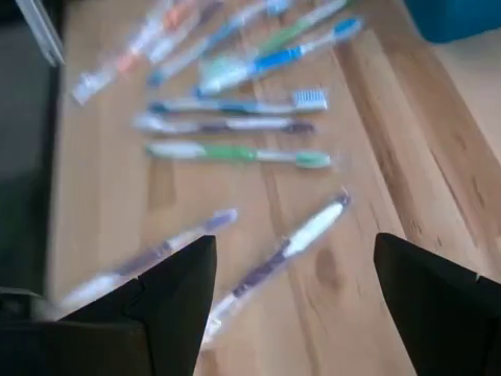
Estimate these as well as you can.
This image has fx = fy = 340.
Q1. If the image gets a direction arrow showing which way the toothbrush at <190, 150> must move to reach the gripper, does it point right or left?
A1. right

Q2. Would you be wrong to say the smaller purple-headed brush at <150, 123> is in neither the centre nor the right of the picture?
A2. no

